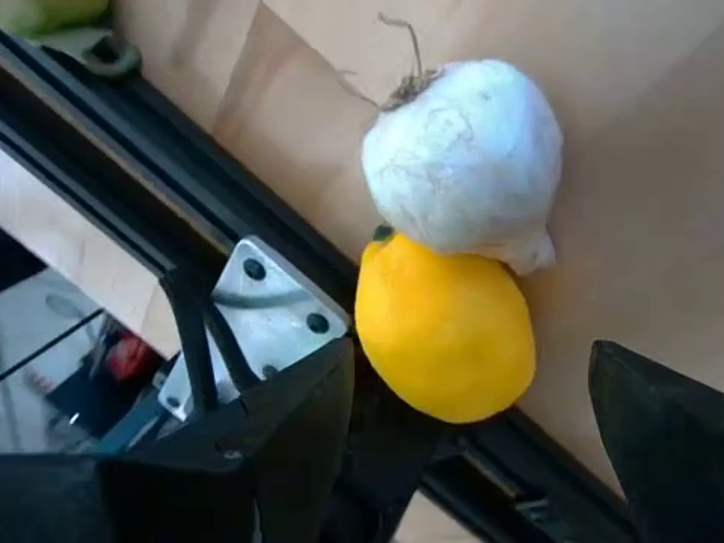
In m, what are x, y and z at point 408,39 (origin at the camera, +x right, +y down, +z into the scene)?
(0.013, -0.063, 0.132)

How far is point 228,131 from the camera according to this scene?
0.606 feet

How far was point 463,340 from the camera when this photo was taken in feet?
0.414

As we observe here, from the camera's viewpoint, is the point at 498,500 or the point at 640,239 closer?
the point at 640,239

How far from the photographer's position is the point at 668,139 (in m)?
0.114

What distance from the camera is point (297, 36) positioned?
0.148m

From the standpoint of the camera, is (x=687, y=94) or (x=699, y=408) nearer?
(x=699, y=408)

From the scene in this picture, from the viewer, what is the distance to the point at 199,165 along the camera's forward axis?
0.611 feet

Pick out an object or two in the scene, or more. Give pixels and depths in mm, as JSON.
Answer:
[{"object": "black frame rail", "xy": [151, 196], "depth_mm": 207}, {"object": "garlic", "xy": [463, 154], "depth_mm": 99}, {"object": "lemon", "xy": [444, 332], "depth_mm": 125}]

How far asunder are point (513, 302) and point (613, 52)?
2.66 inches

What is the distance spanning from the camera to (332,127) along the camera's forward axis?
6.35 inches

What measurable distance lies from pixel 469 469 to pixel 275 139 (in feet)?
0.512

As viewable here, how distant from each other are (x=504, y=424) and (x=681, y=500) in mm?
123

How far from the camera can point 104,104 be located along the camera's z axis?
0.589 ft

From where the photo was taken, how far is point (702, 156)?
11.2 cm

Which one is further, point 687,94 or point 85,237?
point 85,237

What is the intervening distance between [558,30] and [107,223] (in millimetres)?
194

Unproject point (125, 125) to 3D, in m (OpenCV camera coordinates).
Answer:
(-0.082, -0.051, 0.180)
